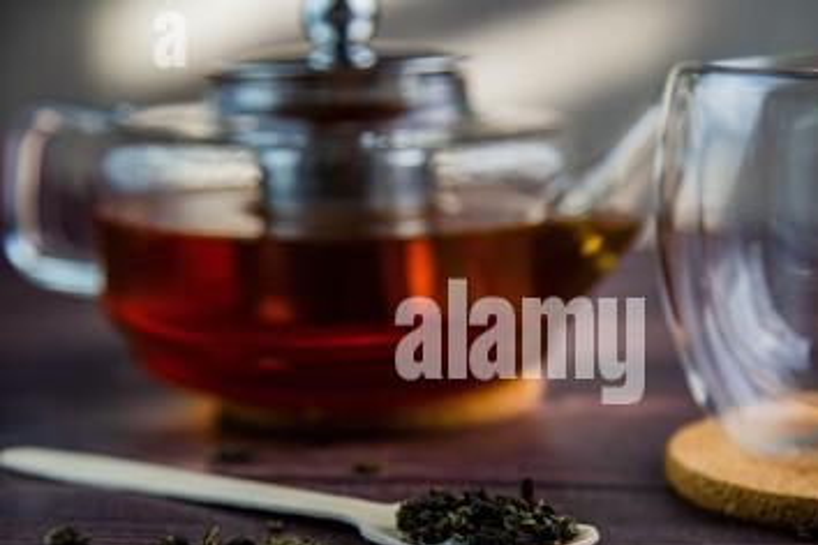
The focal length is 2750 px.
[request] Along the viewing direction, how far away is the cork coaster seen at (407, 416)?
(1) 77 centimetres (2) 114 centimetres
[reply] 1
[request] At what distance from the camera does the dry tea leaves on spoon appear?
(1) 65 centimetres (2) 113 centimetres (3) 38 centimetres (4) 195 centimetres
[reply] 1
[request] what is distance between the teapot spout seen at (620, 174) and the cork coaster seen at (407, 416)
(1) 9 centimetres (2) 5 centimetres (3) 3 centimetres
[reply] 1
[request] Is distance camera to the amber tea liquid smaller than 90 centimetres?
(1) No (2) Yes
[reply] 2
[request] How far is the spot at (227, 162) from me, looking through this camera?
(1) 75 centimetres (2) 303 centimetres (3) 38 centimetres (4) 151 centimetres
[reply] 1
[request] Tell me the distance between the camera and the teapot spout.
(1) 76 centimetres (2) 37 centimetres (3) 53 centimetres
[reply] 1
